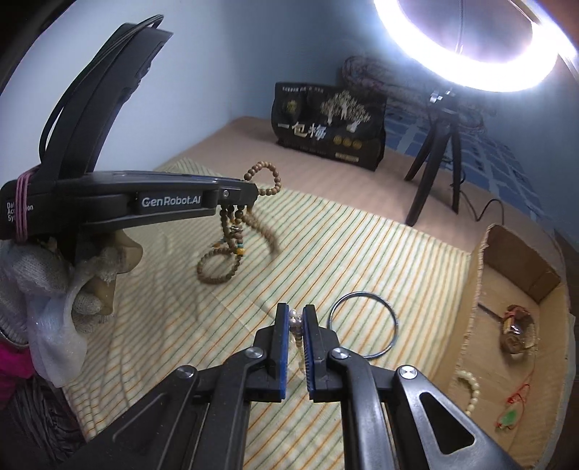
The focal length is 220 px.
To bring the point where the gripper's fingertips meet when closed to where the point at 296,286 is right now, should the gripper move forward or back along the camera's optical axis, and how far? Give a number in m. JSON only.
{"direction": "forward", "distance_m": 0.099}

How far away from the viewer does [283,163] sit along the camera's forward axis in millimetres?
406

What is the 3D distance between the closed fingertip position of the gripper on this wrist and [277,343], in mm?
48

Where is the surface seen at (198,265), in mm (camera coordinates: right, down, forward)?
(-112, 17, 249)

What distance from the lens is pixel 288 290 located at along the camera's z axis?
8.88 inches

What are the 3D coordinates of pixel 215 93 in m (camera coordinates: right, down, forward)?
(-0.212, -0.440, 0.475)

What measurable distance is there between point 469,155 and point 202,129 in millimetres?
847

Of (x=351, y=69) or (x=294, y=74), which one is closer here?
(x=294, y=74)

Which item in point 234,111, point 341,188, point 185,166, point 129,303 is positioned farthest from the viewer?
point 234,111

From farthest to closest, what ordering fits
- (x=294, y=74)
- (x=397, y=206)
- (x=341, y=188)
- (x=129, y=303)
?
1. (x=294, y=74)
2. (x=341, y=188)
3. (x=397, y=206)
4. (x=129, y=303)

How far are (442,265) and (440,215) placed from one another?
0.376ft

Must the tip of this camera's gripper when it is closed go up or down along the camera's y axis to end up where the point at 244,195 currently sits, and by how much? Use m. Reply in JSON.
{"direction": "up", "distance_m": 0.079}

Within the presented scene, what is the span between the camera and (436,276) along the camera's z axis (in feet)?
0.73

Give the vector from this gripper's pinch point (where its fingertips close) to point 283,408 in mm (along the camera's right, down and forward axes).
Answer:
(-8, 94, 21)

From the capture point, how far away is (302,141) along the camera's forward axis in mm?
419

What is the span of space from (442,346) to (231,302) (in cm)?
22.0

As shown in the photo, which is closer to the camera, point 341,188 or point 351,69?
point 341,188

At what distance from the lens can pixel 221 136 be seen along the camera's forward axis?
528 mm

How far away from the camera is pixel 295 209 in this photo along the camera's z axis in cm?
30.8

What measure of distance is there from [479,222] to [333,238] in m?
0.28

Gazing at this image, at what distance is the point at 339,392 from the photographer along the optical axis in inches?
2.41

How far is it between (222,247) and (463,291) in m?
0.30

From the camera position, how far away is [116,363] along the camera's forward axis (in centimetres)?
16.7

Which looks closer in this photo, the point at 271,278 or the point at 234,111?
the point at 271,278

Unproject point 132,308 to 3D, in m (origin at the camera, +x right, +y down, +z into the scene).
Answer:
(-0.194, 0.070, 0.214)

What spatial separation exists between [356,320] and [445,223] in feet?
0.75

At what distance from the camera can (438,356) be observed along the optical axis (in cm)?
16.3
